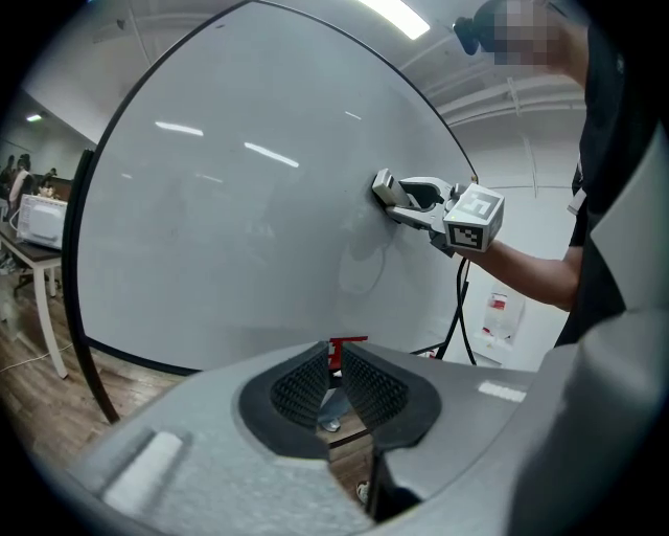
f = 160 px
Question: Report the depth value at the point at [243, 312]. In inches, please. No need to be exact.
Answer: 9 inches.

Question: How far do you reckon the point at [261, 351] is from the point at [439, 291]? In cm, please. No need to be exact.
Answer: 62 centimetres.

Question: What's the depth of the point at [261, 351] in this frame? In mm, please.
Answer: 256 millimetres.

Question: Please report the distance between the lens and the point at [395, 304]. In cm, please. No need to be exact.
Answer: 41 centimetres.

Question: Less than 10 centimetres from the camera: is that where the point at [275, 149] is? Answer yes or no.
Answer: No.

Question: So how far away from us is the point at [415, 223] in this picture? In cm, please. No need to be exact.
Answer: 27 centimetres.

